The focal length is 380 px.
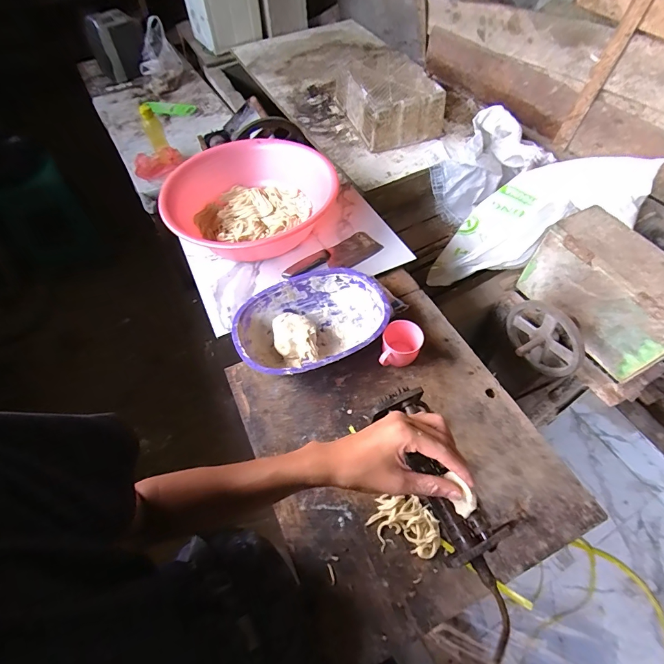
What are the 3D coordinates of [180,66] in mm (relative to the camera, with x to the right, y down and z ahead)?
(-790, -1388, 1984)

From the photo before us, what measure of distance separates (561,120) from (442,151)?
0.49 metres

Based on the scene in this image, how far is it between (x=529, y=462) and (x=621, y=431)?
102.8cm

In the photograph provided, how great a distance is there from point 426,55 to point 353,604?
2.37 m

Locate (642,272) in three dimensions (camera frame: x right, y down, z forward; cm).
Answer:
(64.4, -12.4, 78.6)

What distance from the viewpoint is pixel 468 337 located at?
120.1 centimetres

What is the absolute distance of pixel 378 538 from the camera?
587mm

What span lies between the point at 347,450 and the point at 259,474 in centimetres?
9.6

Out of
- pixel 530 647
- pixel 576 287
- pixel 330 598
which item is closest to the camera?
pixel 330 598

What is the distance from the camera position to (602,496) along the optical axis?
4.548ft

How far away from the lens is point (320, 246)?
93.4 centimetres

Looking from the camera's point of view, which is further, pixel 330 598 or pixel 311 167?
pixel 311 167

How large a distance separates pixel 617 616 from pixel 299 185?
1.63 m

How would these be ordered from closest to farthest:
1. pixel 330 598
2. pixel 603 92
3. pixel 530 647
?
1. pixel 330 598
2. pixel 530 647
3. pixel 603 92

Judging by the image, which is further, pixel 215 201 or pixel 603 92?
pixel 603 92

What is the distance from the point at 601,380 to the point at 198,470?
37.26 inches

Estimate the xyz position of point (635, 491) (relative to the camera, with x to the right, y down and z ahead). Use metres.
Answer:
(1.108, 0.583, 1.387)

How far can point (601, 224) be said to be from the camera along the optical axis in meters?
0.87

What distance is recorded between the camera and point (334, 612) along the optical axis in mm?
537

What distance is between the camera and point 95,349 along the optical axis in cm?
182.8

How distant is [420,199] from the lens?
1.61 m

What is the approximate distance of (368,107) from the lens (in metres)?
1.47
